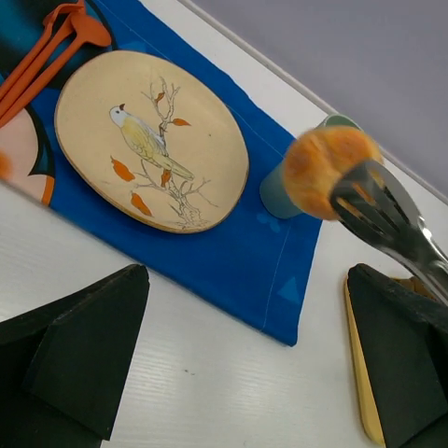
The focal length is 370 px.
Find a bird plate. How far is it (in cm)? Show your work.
Position in the image: (146, 134)
Opposite edges: (70, 78), (236, 203)
Size in the image = sqrt((236 - 70)^2 + (203 - 78)^2) = 208 px
Real size: about 19.0 cm
Distance from the camera = focal length * real size / size in the image = 370 * 19.0 / 208 = 33.8 cm
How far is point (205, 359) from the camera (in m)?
0.337
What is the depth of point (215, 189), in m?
0.395
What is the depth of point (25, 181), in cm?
28.7
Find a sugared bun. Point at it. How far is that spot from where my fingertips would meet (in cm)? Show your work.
Where the fingertips would meet: at (247, 269), depth: about 14.9 cm
Sugared bun: at (325, 153), depth: about 23.9 cm
Ahead = object depth - fingertip depth = 23.9 - 14.9 = 9.0 cm
Right of the fingertips: about 4.7 cm
Down from the fingertips: about -6.6 cm
Straight-line distance = sqrt(ahead^2 + right^2 + down^2) = sqrt(9.0^2 + 4.7^2 + (-6.6)^2) = 12.1 cm
